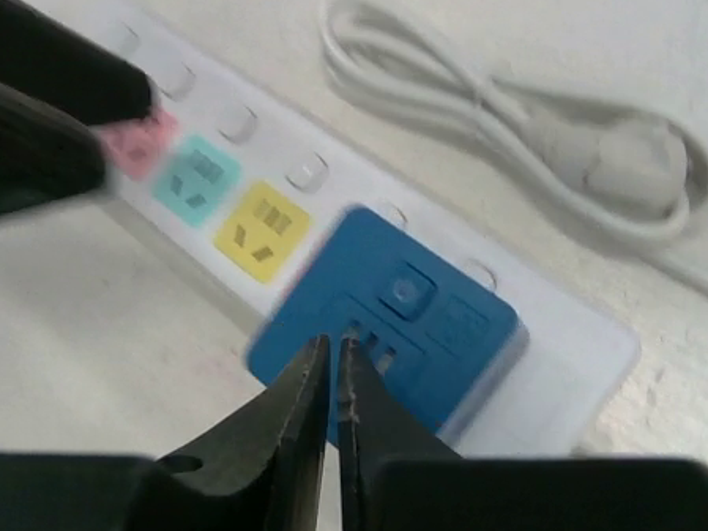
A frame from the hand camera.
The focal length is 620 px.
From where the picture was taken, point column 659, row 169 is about 8.0 in away.
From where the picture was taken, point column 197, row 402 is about 11.0 in away.
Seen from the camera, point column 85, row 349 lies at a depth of 12.0 in.
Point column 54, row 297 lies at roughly 12.5 in from the camera.
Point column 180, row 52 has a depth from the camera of 11.5 in.
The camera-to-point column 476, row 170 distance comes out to 10.5 in.
